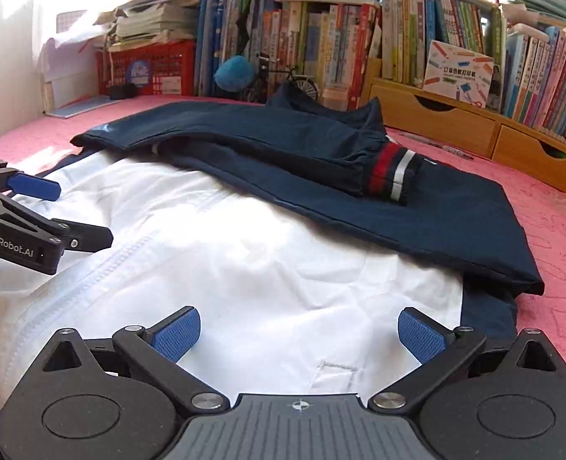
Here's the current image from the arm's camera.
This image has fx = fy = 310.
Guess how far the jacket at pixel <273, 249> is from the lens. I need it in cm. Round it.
20 cm from the camera.
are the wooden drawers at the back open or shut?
they look shut.
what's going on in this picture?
a navy and white garment is spread out on a pink table in front of a row of books, with black robot grippers close by.
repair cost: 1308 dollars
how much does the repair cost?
1308 dollars
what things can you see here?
clothing, books, a red basket, wooden drawers, robot grippers
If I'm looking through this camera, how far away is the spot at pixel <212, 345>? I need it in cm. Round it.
Looks like 14 cm.
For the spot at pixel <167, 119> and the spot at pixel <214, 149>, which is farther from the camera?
The spot at pixel <167, 119>, by depth.
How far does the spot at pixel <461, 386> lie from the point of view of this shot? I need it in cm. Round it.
I'd say 5 cm.
